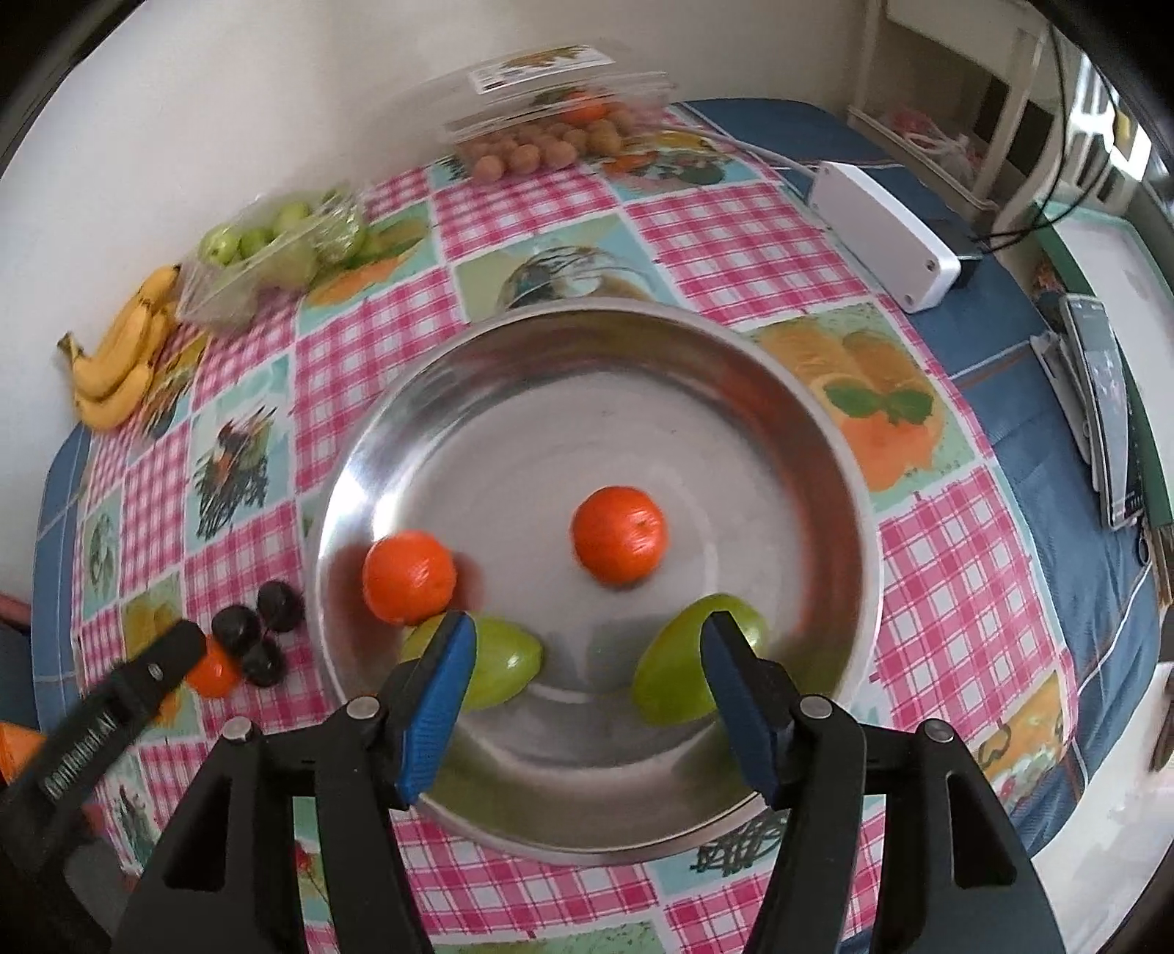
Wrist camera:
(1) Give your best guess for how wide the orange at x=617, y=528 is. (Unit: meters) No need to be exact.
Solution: Approx. 0.03 m.
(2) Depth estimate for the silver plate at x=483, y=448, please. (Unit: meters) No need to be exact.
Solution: Approx. 0.21 m.
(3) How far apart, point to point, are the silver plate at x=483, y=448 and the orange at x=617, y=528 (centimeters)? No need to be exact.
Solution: Approx. 8 cm.
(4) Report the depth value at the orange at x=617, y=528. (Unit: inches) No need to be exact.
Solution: Approx. 6 in.
